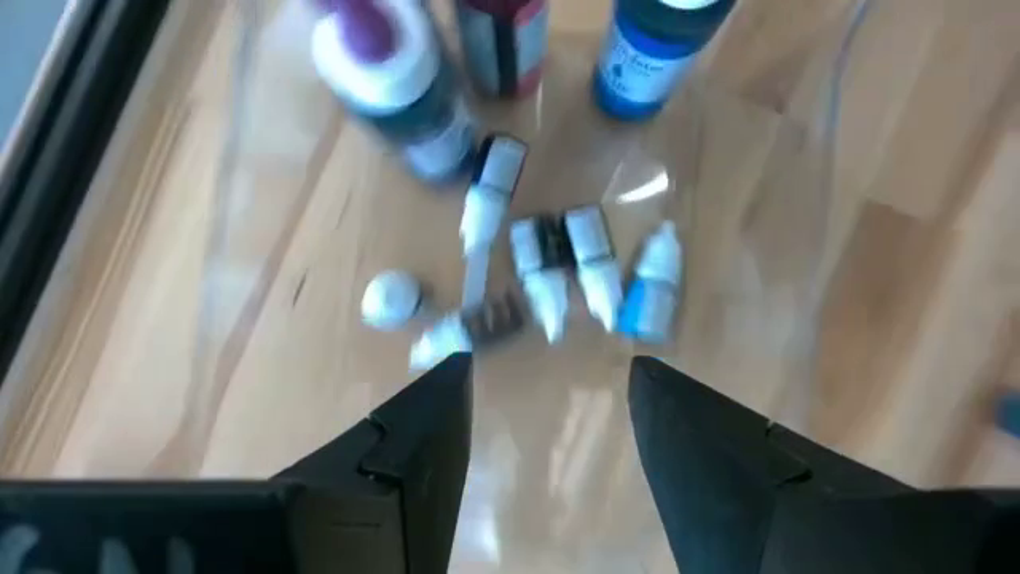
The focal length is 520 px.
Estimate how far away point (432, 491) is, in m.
0.071
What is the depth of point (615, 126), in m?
0.225
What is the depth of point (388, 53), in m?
0.126
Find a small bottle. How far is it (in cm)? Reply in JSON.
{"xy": [649, 303], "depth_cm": 20.5}
